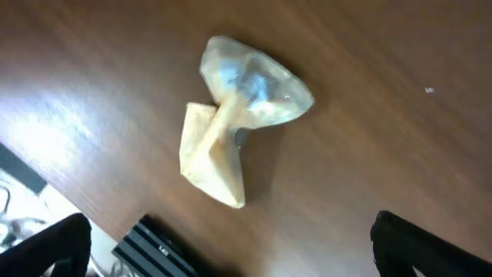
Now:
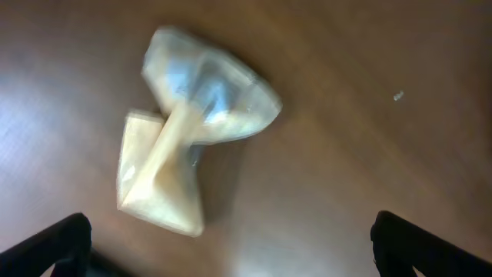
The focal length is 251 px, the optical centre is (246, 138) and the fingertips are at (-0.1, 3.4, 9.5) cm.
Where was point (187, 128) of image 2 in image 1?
[234, 114]
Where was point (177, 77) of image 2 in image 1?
[228, 73]
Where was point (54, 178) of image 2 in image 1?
[130, 154]
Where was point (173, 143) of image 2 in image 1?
[223, 126]
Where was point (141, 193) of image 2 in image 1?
[198, 164]
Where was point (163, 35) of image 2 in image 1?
[216, 41]
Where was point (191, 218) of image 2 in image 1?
[236, 191]
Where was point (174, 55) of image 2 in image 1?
[225, 56]
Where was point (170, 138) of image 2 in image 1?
[221, 122]
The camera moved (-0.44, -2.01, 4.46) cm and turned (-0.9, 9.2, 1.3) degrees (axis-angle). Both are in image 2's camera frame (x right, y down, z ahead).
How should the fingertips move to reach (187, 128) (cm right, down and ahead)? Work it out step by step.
Same point in image 1: (234, 114)
Lens distortion: small
With the camera's turn undone = (234, 114) rotated by (0.9, -9.2, -1.3) degrees = (192, 110)
Parallax in y = 110 - 128 = -18 px
Pixels from centre = 110 - 138 = -28 px
Depth = (focal length * move down - pixels from centre * move ahead) / parallax = (251 * (-2.01) - (-28) * 4.46) / (-18) = (-504.51 - (-124.88)) / (-18) = -379.63 / (-18) = 21.1 cm
Right of the camera = (x - centre x) * depth / focal length = (187 - 246) * 21.1 / 251 = -5.0 cm
Down from the camera = (y - centre y) * depth / focal length = (128 - 138) * 21.1 / 251 = -0.8 cm
From the fingertips = (right, down, depth) - fingertips = (-5.0, -0.8, 21.1) - (-0.1, 3.4, 9.5) = (-4.9, -4.2, 11.6) cm
Would closing now pinch that exact spot? no
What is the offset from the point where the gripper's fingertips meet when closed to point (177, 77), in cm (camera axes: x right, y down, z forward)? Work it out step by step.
Same point in image 1: (228, 73)
Lens distortion: small
With the camera's turn undone = (228, 73) rotated by (0.9, -9.2, -1.3) degrees = (185, 68)
Parallax in y = 68 - 77 = -9 px, too small to triangulate
Depth: about 21.3 cm
Right of the camera = (x - centre x) * depth / focal length = (177 - 246) * 21.3 / 251 = -5.9 cm
Down from the camera = (y - centre y) * depth / focal length = (77 - 138) * 21.3 / 251 = -5.2 cm
From the fingertips = (right, down, depth) - fingertips = (-5.9, -5.2, 21.3) - (-0.1, 3.4, 9.5) = (-5.8, -8.6, 11.8) cm
Would closing now pinch that exact spot? no
